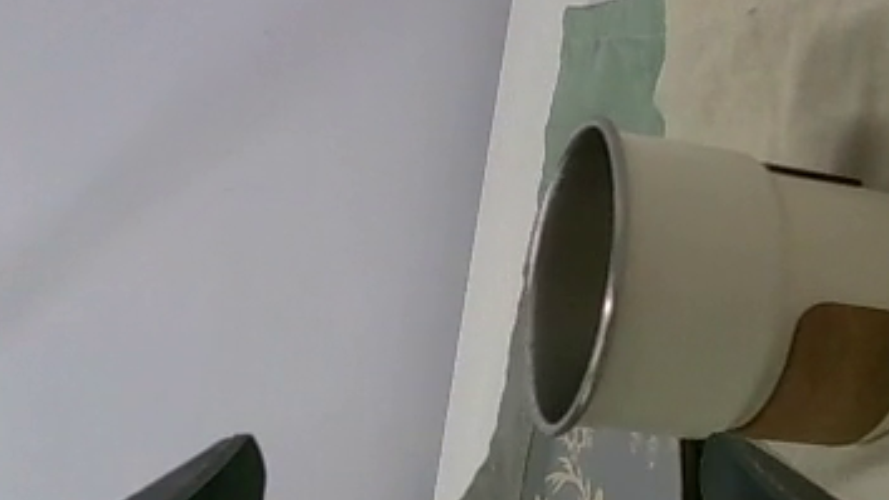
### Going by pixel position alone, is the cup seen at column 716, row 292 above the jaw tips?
Yes.

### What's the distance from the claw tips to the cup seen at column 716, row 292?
That's about 8.2 centimetres.

